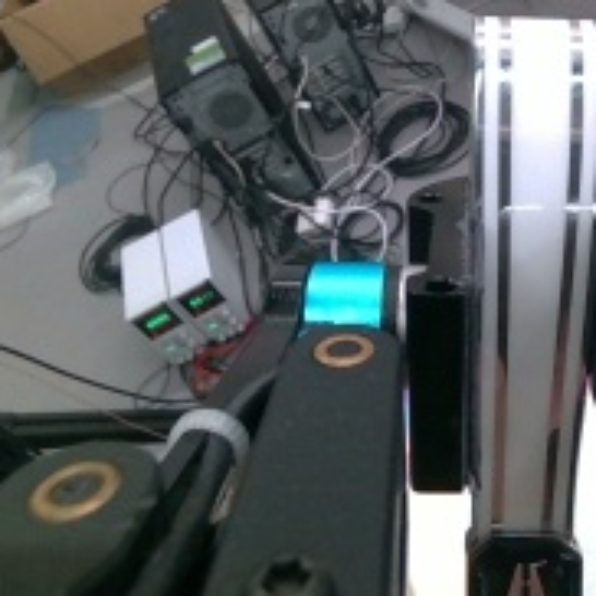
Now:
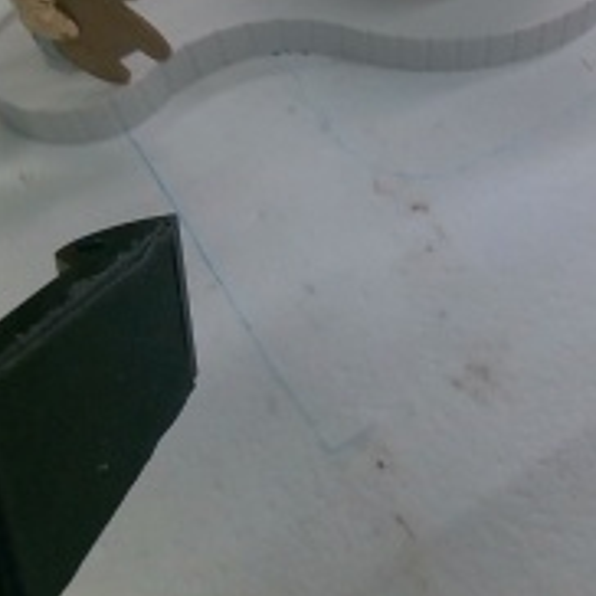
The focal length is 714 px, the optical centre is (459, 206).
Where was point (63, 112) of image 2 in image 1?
out of view
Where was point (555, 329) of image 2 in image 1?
out of view
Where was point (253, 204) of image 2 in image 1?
out of view
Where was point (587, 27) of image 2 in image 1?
out of view
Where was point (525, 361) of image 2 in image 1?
out of view
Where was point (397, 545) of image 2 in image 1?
out of view
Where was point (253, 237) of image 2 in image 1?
out of view
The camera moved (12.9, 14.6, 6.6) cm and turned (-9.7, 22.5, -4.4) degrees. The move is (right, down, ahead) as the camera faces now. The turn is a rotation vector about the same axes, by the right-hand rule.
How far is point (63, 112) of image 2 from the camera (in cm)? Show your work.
In image 1: out of view, so can't triangulate
Depth ~ 21.4 cm
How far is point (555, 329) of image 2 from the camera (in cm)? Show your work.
In image 1: out of view, so can't triangulate
Depth ~ 19.9 cm
